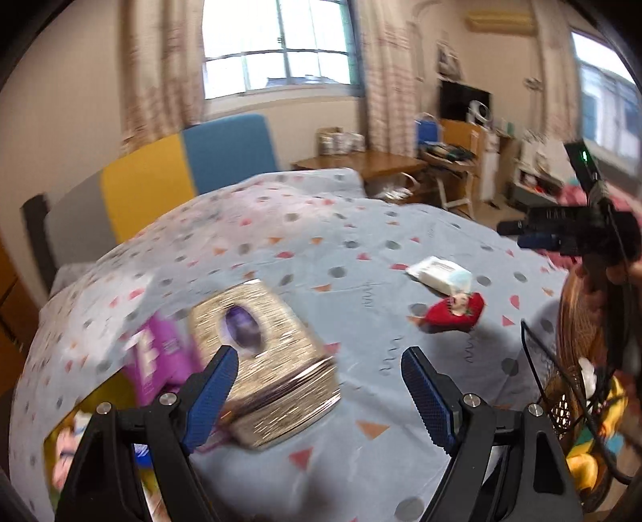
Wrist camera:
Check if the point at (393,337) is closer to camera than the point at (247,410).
nope
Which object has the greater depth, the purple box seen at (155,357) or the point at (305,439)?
My answer is the point at (305,439).
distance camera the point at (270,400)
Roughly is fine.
Roughly 19 centimeters.
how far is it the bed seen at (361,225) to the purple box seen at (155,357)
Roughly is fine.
Just about 55 centimeters.
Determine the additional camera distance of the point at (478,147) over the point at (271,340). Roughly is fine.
The gap is 126 centimeters.
